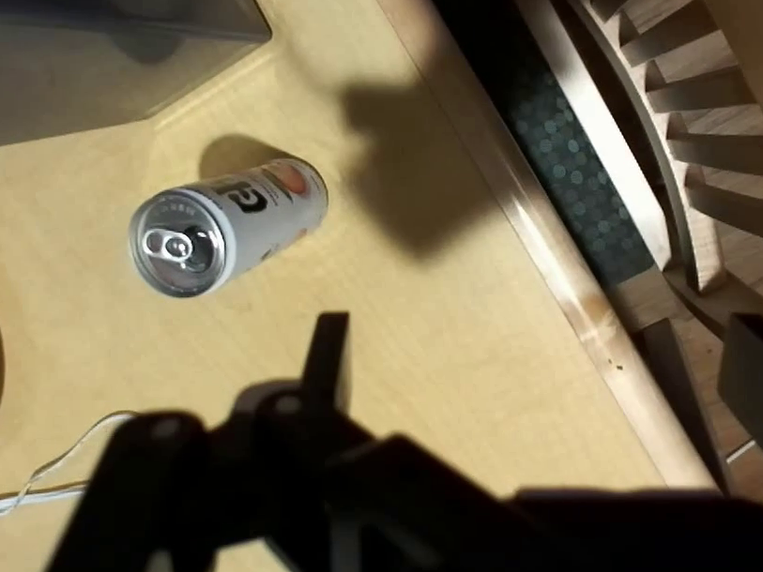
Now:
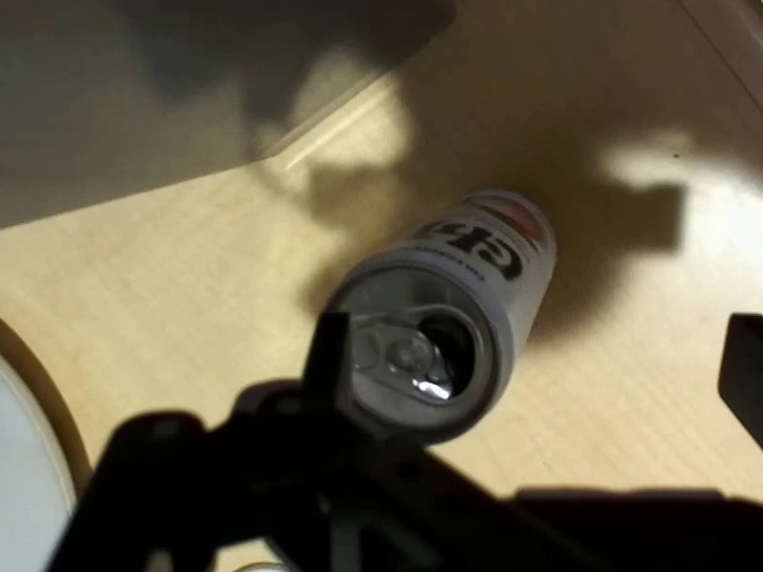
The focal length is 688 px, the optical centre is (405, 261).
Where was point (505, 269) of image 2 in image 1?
[246, 206]
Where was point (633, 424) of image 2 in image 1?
[372, 322]
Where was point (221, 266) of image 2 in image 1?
[105, 194]
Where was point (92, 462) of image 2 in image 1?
[2, 332]
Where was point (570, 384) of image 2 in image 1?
[334, 294]
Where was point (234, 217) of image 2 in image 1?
[116, 159]
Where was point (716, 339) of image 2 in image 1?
[423, 270]
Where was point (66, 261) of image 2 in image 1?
out of view
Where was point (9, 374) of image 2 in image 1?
out of view
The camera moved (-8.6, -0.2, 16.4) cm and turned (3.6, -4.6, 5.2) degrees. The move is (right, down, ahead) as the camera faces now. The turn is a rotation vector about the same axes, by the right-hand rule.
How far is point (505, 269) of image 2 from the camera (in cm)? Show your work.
Match in image 1: (246, 206)
Lens distortion: small
With the camera's turn undone = (246, 206) rotated by (-3.6, 4.6, -5.2) degrees = (301, 262)
Disparity in x = 301 - 505 = -204 px
Pixels from centre = 301 - 405 = -104 px
Depth = (focal length · move right - pixels from centre · move ahead) / disparity = (688 · (-8.6) - (-104) · 16.4) / (-204) = (-5916.8 - (-1705.6)) / (-204) = -4211.2 / (-204) = 20.6 cm
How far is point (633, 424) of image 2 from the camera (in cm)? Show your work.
Match in image 1: (372, 322)
Lens distortion: small
With the camera's turn undone = (372, 322) rotated by (-3.6, 4.6, -5.2) degrees = (435, 366)
Disparity in x = 435 - 633 = -198 px
Pixels from centre = 435 - 405 = 30 px
Depth = (focal length · move right - pixels from centre · move ahead) / disparity = (688 · (-8.6) - 30 · 16.4) / (-198) = (-5916.8 - 492) / (-198) = -6408.8 / (-198) = 32.4 cm
